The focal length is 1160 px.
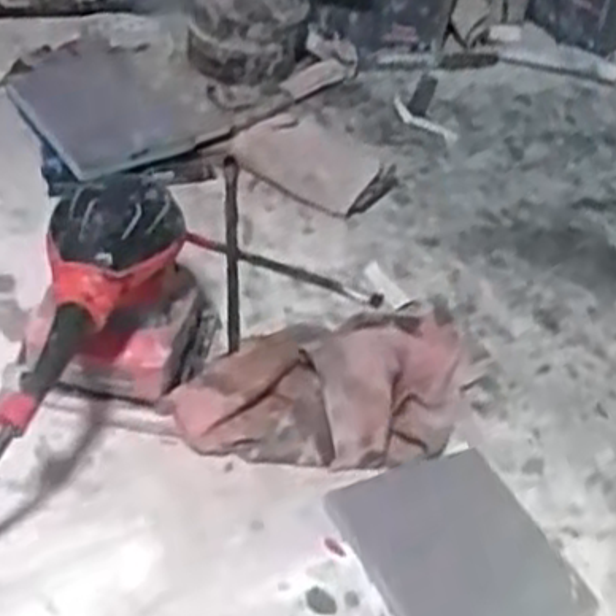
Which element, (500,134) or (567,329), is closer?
(567,329)

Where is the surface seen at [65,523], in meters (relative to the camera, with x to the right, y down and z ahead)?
(-0.133, 0.118, 0.646)

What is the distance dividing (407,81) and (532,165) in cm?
16.2

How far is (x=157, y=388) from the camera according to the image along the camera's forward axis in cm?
69.4

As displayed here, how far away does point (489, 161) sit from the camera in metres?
0.99

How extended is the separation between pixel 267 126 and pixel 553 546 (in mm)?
432

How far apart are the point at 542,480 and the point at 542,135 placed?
411mm

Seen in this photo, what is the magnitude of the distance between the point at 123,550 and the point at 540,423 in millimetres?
281

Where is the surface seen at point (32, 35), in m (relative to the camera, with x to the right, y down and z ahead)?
(-0.262, -0.259, 1.090)

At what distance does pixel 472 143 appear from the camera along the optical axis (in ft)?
3.32

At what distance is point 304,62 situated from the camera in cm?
107.5

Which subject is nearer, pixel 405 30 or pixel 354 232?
pixel 354 232

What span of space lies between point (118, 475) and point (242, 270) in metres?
0.21

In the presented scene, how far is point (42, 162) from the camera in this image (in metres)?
0.90

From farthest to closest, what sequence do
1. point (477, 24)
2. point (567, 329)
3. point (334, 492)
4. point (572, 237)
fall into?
point (477, 24) → point (572, 237) → point (567, 329) → point (334, 492)

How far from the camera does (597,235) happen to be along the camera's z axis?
907 mm

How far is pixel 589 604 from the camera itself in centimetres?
63.0

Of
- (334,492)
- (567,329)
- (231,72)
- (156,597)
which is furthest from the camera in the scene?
(231,72)

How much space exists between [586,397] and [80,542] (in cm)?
34.2

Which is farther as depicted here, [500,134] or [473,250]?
[500,134]

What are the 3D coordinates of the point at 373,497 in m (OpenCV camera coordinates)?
(0.038, 0.108, 0.674)

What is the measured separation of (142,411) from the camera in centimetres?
69.9

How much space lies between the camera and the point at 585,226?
2.999 ft
